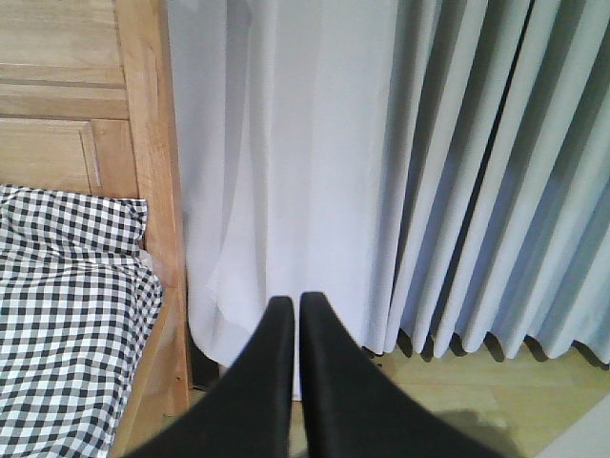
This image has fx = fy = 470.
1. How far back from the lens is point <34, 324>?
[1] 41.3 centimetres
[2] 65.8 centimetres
2
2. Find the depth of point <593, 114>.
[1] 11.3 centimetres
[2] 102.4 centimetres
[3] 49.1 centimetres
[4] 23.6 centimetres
2
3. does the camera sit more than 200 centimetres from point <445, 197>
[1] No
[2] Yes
1
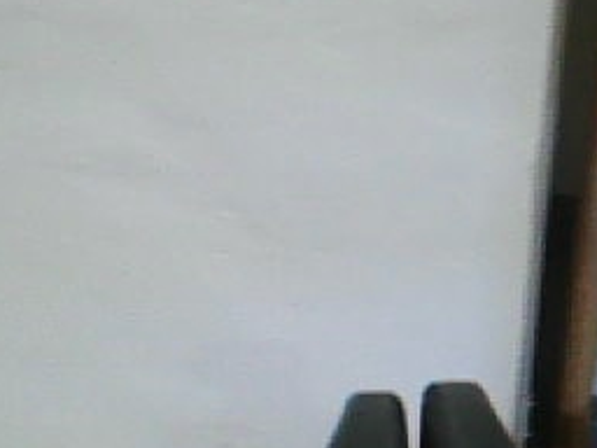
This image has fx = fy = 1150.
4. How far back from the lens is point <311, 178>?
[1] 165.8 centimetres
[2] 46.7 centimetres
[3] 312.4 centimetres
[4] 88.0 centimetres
4
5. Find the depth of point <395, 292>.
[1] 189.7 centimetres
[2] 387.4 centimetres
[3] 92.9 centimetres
3
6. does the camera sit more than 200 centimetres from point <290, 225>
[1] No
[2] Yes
1
